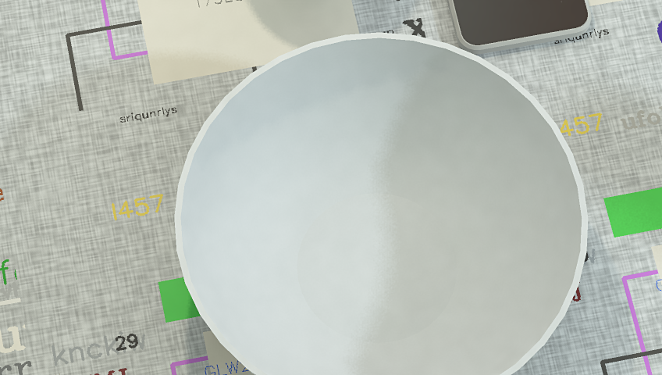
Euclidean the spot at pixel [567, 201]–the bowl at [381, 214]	10 cm
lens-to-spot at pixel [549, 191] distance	115 cm
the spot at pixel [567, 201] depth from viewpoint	114 cm
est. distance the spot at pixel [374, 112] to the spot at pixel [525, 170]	8 cm
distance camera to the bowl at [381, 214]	119 cm
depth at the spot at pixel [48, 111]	121 cm
